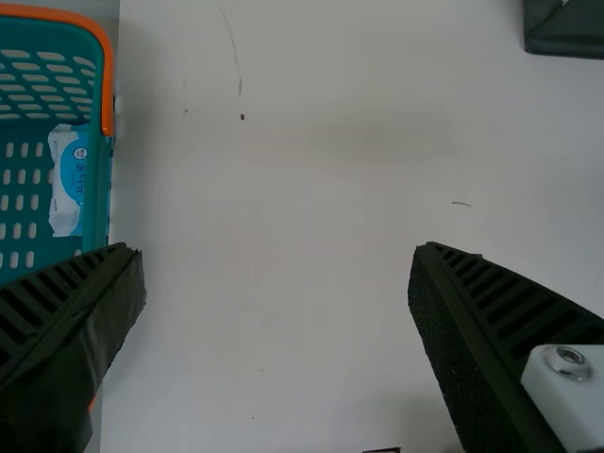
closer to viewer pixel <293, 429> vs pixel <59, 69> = pixel <293, 429>
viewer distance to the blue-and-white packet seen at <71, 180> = 44 cm
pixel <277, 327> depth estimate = 36 cm
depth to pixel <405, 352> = 37 cm
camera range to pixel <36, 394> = 7 cm
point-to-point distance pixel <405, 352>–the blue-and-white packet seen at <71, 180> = 43 cm
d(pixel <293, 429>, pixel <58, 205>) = 37 cm
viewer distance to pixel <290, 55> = 41 cm
